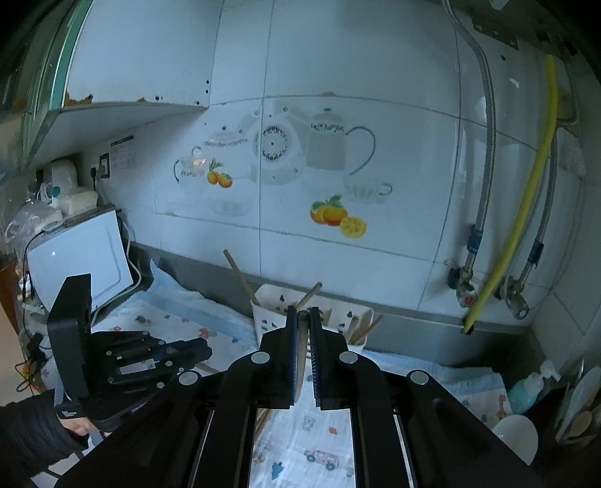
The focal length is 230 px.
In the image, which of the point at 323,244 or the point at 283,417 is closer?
the point at 283,417

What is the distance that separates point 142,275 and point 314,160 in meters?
0.645

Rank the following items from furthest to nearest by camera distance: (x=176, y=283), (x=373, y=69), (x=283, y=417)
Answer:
(x=176, y=283) → (x=283, y=417) → (x=373, y=69)

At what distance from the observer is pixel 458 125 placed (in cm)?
25.2

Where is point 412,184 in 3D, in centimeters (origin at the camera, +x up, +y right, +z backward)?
(11.0, 17.8, -32.0)

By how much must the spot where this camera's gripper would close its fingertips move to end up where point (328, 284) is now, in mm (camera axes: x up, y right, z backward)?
(-20, 56, -314)

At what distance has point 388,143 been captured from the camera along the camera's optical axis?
1.008ft

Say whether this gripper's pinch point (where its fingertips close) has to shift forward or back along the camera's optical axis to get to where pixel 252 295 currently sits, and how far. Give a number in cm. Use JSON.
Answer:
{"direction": "forward", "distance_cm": 23.8}

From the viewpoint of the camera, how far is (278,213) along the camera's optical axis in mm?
416

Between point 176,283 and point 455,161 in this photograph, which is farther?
point 176,283

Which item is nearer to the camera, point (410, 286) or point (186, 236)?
point (410, 286)

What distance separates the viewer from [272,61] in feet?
0.974

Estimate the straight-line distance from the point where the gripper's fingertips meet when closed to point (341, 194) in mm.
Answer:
281

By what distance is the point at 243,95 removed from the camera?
33.9cm

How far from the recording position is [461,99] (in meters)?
0.230

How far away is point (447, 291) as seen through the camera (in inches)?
14.40

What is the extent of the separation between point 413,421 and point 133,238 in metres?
0.817

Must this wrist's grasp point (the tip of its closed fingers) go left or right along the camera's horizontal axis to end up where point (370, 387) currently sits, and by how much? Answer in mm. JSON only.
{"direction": "right", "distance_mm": 22}

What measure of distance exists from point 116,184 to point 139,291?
1.177 feet

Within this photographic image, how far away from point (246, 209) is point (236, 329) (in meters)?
0.259

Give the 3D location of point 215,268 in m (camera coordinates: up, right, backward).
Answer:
(-0.030, -0.196, -0.513)

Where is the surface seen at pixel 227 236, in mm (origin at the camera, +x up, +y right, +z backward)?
(41, -154, -477)

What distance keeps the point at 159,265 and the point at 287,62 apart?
0.599m

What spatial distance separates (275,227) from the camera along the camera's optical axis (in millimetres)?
430

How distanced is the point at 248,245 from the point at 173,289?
0.867 ft

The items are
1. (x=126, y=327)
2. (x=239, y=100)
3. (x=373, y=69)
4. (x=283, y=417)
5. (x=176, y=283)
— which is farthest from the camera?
(x=176, y=283)

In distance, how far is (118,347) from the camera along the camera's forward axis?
16.7 cm
